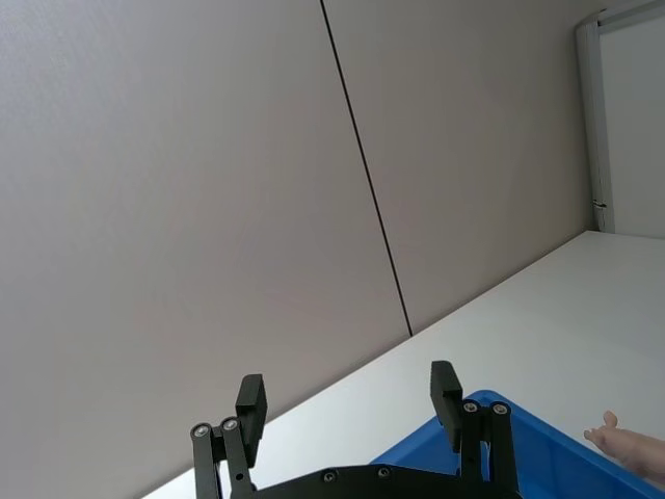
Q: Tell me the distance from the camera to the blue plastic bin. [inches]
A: Somewhere near 12.2 inches.
